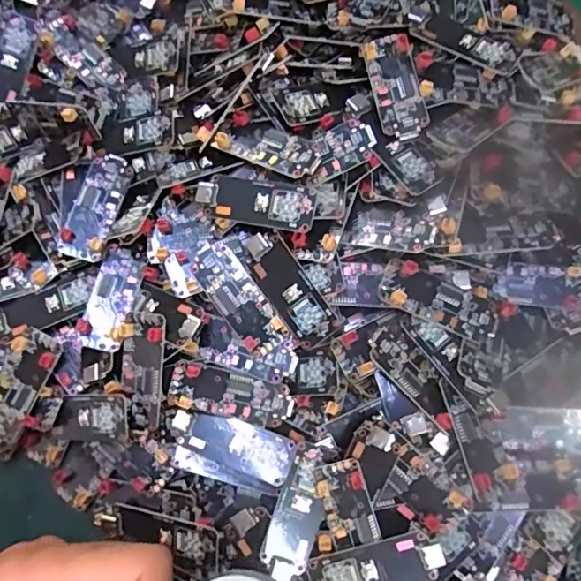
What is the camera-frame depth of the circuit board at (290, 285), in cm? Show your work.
Opposite edges: (263, 254), (324, 341)
Real span across the line of sight ≈ 4.4 cm
Apparent span = √((324 − 263)² + (341 − 254)²) = 106 px
Focal length ≈ 530 px
Distance = focal length × real span / apparent span = 530 × 4.4 / 106 = 22.0 cm
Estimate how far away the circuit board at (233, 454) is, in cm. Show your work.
Opposite edges: (169, 424), (292, 463)
Real span across the line of sight ≈ 5.3 cm
Apparent span = √((292 − 169)² + (463 − 424)²) = 129 px
Distance = focal length × real span / apparent span = 530 × 5.3 / 129 = 21.8 cm
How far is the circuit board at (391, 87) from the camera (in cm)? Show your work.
Opposite edges: (383, 36), (410, 139)
Real span across the line of sight ≈ 4.5 cm
Apparent span = √((410 − 383)² + (139 − 36)²) = 106 px
Distance = focal length × real span / apparent span = 530 × 4.5 / 106 = 22.5 cm
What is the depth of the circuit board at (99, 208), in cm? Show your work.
Opposite edges: (113, 154), (73, 258)
Real span across the line of sight ≈ 5.0 cm
Apparent span = √((113 − 73)² + (258 − 154)²) = 111 px
Distance = focal length × real span / apparent span = 530 × 5.0 / 111 = 23.9 cm
